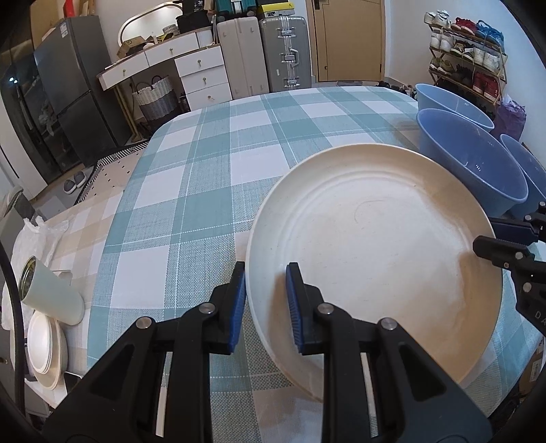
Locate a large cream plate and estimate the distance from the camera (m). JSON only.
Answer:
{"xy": [375, 259], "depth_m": 0.148}

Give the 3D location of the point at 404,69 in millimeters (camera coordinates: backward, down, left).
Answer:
(-1827, -1915, -1822)

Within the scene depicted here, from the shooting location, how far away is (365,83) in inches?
88.14

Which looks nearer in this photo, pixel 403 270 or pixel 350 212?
pixel 403 270

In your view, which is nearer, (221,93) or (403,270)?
(403,270)

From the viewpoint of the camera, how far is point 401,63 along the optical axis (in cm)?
181.9

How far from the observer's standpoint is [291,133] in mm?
396

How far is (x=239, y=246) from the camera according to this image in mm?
240

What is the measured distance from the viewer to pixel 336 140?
14.26 inches

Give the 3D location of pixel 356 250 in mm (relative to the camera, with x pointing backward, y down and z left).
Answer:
(-152, 29, -70)

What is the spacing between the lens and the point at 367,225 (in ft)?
0.534

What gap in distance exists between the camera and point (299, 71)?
5.455 feet

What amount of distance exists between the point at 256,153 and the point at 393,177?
242mm

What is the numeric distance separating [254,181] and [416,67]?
2878 mm

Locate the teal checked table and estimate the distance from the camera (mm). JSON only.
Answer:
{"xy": [212, 164], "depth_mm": 358}

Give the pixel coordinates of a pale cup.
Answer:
[51, 293]

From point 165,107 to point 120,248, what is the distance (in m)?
2.008

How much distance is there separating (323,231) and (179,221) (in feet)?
0.672

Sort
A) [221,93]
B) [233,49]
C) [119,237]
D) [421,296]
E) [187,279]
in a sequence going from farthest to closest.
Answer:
[221,93]
[233,49]
[119,237]
[187,279]
[421,296]

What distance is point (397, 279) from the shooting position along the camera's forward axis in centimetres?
13.5
